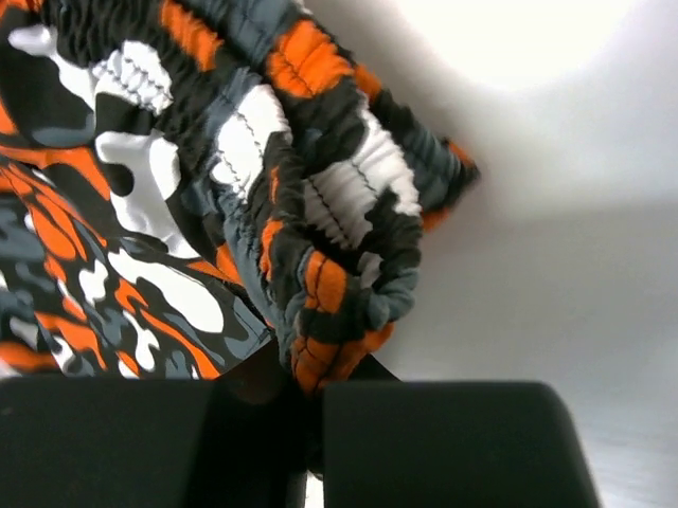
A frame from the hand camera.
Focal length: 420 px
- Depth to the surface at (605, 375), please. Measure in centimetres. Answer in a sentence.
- In camera coordinates, the surface at (605, 375) has a depth of 11.1 centimetres.
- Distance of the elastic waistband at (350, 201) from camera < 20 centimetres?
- yes
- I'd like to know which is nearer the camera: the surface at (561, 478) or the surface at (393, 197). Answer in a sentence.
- In the comparison between the surface at (561, 478) and the surface at (393, 197), the closer to the camera is the surface at (561, 478).
